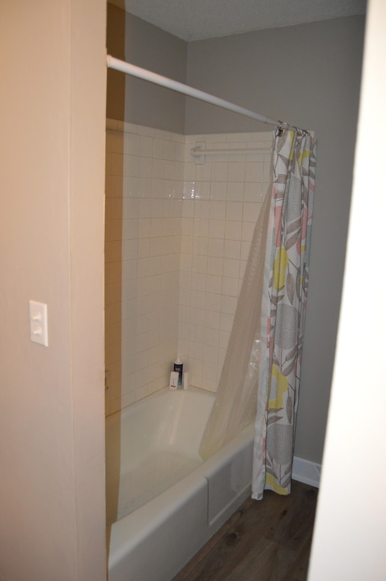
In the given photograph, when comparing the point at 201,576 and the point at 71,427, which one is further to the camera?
the point at 201,576

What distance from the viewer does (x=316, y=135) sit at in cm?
253

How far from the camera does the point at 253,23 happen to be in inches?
99.3

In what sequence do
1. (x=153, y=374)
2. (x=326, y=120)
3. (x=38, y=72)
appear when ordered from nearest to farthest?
(x=38, y=72) < (x=326, y=120) < (x=153, y=374)

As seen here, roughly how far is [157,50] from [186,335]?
1.72 metres

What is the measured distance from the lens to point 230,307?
2912 mm

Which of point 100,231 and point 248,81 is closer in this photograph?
point 100,231

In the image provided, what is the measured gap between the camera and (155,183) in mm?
2743

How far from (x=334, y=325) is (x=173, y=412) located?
1.15 m

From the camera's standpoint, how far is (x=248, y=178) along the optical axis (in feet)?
9.02

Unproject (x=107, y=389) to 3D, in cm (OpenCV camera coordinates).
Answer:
(-48, 56, 263)

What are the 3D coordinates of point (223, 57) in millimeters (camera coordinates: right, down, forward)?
(178, -1360, 2744)

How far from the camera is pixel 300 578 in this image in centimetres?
202

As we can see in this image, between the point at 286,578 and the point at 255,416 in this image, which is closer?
the point at 286,578

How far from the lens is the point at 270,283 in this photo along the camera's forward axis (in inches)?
91.4

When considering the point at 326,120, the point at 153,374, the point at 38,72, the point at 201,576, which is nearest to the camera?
the point at 38,72

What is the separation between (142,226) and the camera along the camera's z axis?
269 centimetres

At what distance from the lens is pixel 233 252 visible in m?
2.85

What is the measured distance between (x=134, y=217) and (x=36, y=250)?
1.37 meters

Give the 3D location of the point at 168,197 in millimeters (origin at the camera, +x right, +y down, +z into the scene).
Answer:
(-148, -570, 2872)

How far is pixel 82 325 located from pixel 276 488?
1.81 metres

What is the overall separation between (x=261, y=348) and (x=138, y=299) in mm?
795

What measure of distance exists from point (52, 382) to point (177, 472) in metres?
1.59
